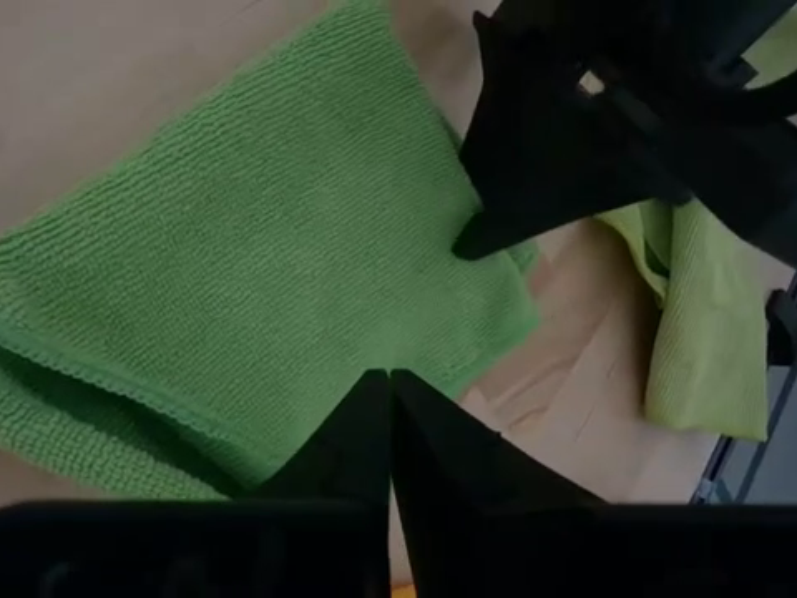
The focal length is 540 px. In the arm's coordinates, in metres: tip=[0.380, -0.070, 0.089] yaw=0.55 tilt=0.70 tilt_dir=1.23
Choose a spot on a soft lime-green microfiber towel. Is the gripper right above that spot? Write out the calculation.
Soft lime-green microfiber towel: at (706, 391)
Where the gripper would land: (224, 375)
Error right in the picture ≈ 0.283 m
Error up in the picture ≈ -0.017 m
Picture right, in the arm's axes = (cos(yaw), sin(yaw)) = (cos(0.55), sin(0.55)) = (0.853, 0.523)
Picture up, in the arm's axes = (-sin(yaw), cos(yaw)) = (-0.523, 0.853)
Move = error right × picture right + error up × picture up = 0.283 × (0.853, 0.523) + (-0.017) × (-0.523, 0.853) = (0.250, 0.134) m
New position = tip + move = (0.380, -0.070) + (0.250, 0.134) = (0.630, 0.064) m
Length of the move = √(0.250² + 0.134²) = 0.284 m
Lined up (within 0.02 m)? 0.284 ≥ 0.02, so no
